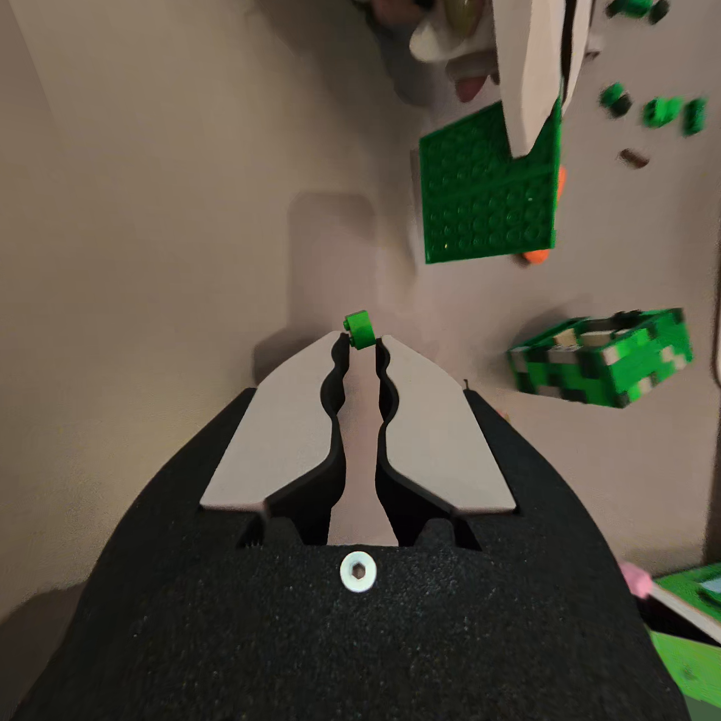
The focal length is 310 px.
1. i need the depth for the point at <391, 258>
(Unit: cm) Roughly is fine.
18
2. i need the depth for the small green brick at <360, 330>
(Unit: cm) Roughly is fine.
14
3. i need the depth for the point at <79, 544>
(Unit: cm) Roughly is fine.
14
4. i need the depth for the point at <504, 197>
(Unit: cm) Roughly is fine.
14
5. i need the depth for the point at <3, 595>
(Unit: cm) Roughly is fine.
13
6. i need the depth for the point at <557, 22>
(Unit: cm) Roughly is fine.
11
